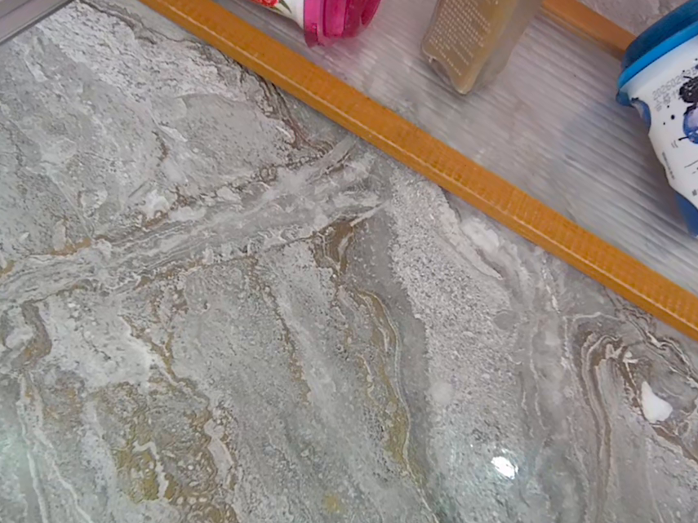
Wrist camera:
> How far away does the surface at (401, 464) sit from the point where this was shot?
9.8in
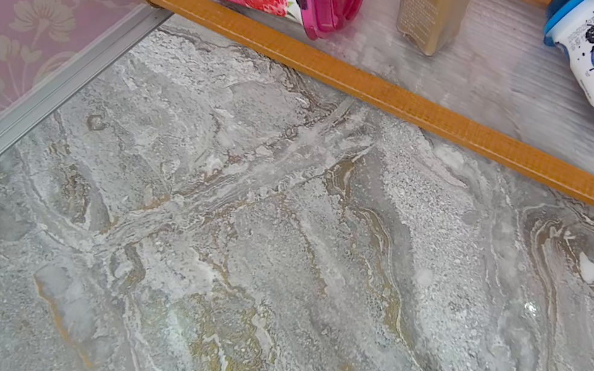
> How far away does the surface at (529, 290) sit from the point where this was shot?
10.2in
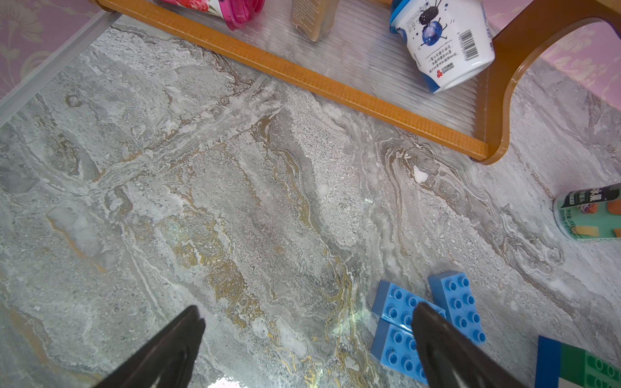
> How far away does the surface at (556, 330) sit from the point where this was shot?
10.1in
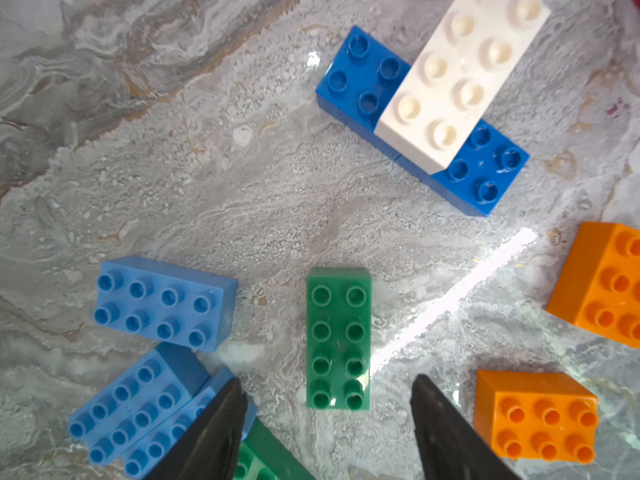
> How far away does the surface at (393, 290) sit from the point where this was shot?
5.8in
